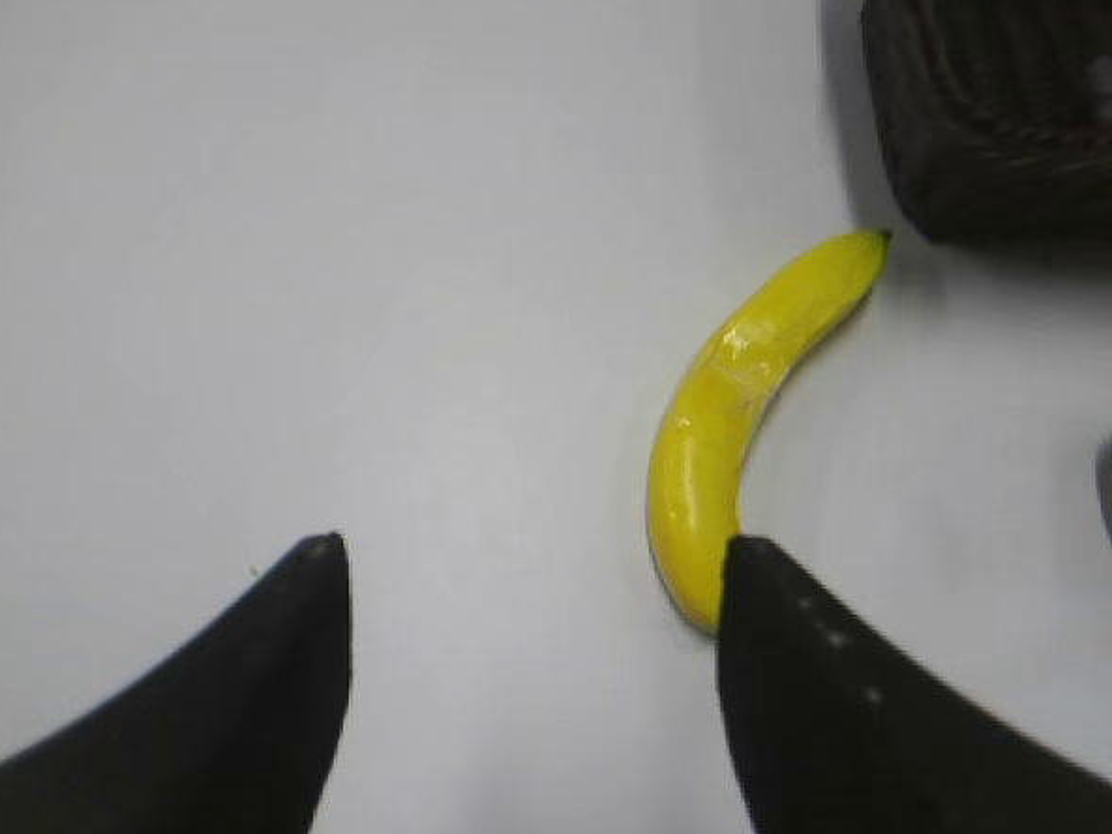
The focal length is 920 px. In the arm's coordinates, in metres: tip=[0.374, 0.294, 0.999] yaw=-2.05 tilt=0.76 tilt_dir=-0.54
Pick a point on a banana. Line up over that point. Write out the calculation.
Banana: at (739, 370)
Spot straight below the gripper: (484, 700)
Error right in the image ≈ 0.100 m
Error up in the image ≈ 0.125 m
Image right, in the arm's axes = (cos(yaw), sin(yaw)) = (cos(-2.05), sin(-2.05)) = (-0.461, -0.887)
Image up, in the arm's axes = (-sin(yaw), cos(yaw)) = (0.887, -0.461)
Move = error right * image right + error up * image up = 0.100 * (-0.461, -0.887) + 0.125 * (0.887, -0.461) = (0.065, -0.146) m
Goal = tip + move = (0.374, 0.294) + (0.065, -0.146) = (0.439, 0.148) m
Length of the move = sqrt(0.065^2 + (-0.146)^2) = 0.160 m
Already lined up (within 0.02 m)? 0.160 >= 0.02, so no
